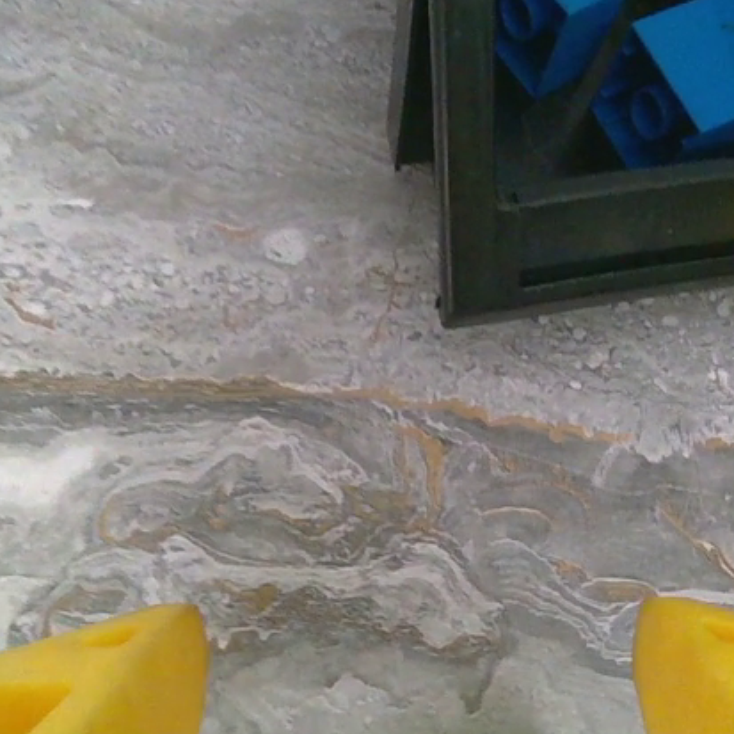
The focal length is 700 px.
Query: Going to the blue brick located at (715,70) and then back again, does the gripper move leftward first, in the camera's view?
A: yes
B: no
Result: B
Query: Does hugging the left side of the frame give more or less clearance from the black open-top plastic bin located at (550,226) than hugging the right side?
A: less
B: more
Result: B
